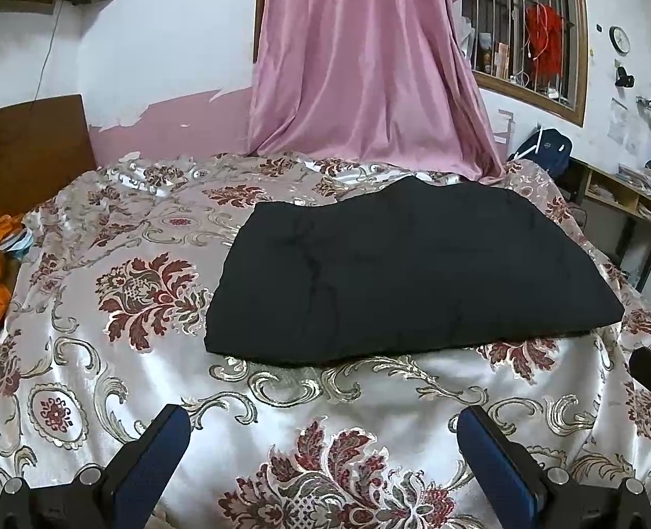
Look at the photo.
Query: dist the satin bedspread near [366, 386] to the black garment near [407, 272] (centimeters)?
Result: 12.3 cm
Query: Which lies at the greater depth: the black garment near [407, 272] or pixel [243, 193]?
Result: pixel [243, 193]
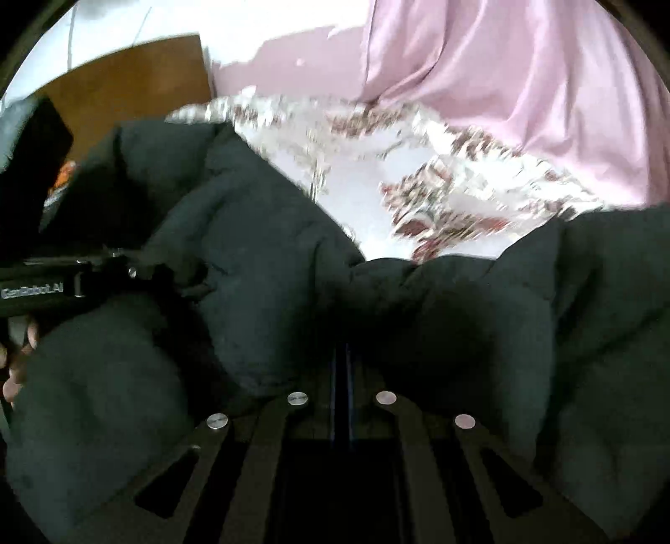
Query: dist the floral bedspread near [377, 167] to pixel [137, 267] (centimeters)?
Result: 25.2 cm
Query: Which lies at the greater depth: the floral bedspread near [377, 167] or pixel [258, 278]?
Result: the floral bedspread near [377, 167]
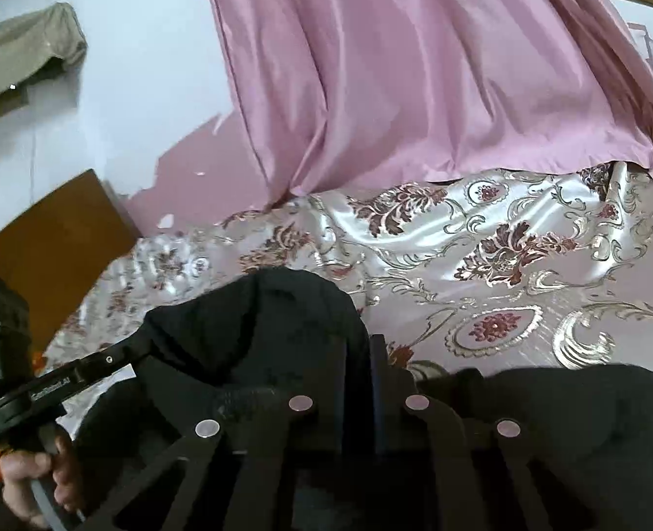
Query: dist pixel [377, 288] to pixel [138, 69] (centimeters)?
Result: 113.5 cm
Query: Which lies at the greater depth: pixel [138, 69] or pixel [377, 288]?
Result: pixel [138, 69]
